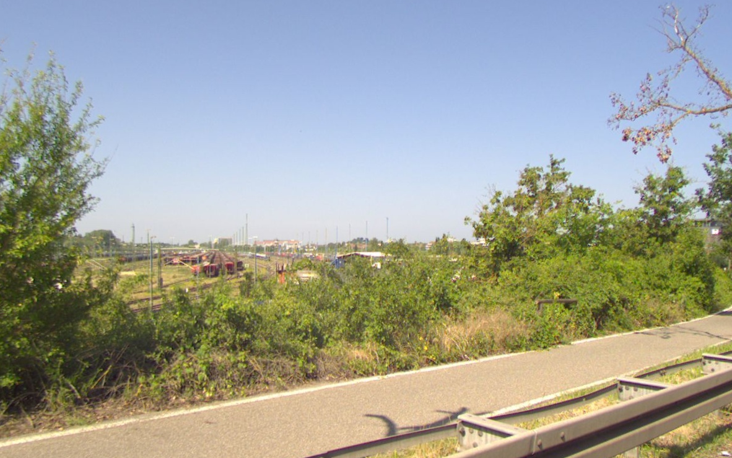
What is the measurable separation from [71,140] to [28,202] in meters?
0.99

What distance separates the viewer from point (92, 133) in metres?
5.83

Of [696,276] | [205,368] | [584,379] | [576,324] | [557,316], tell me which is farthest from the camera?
[696,276]

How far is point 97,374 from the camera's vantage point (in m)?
6.18

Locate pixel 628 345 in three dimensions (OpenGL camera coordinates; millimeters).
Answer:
(4810, -2088, -11667)

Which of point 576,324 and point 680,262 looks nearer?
point 576,324

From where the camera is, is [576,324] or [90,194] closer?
[90,194]

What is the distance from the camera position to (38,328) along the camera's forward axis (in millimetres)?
5159

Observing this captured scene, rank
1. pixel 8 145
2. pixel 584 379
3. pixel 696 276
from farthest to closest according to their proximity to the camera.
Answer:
pixel 696 276
pixel 584 379
pixel 8 145

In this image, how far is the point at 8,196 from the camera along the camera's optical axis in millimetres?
5130

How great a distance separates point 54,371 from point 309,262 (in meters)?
4.13

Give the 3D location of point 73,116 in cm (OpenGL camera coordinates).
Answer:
(-277, 103, -570)

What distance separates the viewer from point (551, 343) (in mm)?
11004

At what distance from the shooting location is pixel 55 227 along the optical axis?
5362mm

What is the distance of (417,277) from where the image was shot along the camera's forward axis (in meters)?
11.0

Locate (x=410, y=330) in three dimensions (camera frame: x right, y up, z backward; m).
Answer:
(0.62, -1.40, -8.71)

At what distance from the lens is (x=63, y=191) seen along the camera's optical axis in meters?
5.48

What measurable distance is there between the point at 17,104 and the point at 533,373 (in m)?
6.72

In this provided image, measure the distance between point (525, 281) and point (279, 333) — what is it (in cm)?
951

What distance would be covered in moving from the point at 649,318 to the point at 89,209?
1391 centimetres

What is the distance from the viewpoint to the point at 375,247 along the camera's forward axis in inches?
392

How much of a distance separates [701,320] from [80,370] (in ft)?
58.2

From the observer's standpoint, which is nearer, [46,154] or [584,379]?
[46,154]
